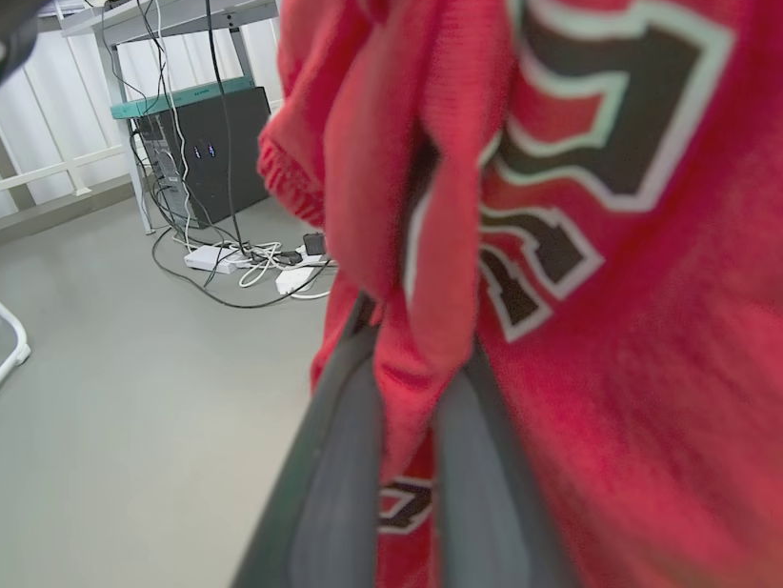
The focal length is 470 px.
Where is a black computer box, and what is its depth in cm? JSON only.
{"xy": [215, 157], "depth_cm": 185.6}
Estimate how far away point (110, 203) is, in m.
2.52
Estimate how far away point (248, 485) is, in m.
0.73
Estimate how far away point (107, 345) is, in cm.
118.8
